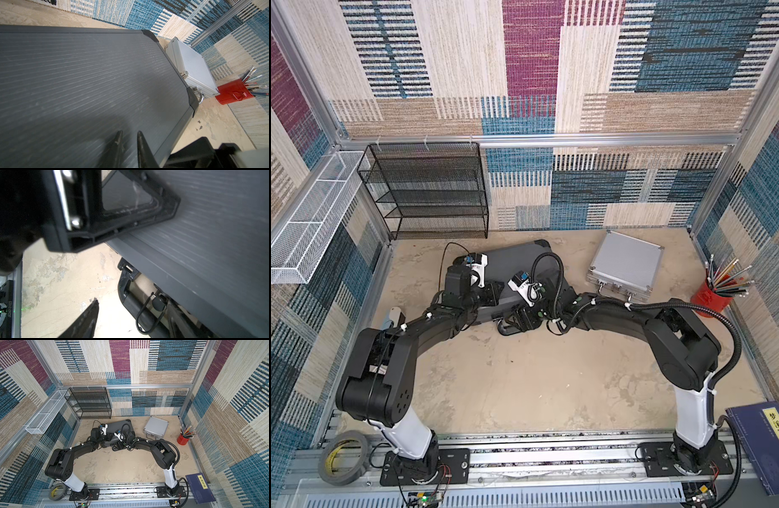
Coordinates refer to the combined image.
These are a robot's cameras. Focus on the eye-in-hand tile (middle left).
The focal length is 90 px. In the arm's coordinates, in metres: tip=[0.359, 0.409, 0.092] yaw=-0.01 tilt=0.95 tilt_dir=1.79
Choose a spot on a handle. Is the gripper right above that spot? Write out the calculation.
Handle: pixel (138, 311)
Where the gripper would land: (143, 306)
Offset right in the image: about -0.008 m
Offset up in the image: about -0.007 m
Image right, in the arm's axes = (cos(yaw), sin(yaw)) = (cos(-0.01), sin(-0.01)) = (1.000, -0.010)
Image up, in the arm's axes = (-sin(yaw), cos(yaw)) = (0.010, 1.000)
Move = offset right * image right + offset up * image up = -0.008 * (1.000, -0.010) + (-0.007) * (0.010, 1.000) = (-0.008, -0.007) m
Target = tip + move = (0.359, 0.409) + (-0.008, -0.007) = (0.351, 0.402) m
Distance to move = sqrt((-0.008)^2 + (-0.007)^2) = 0.011 m
Lined up (within 0.02 m)? 0.011 < 0.02, so yes
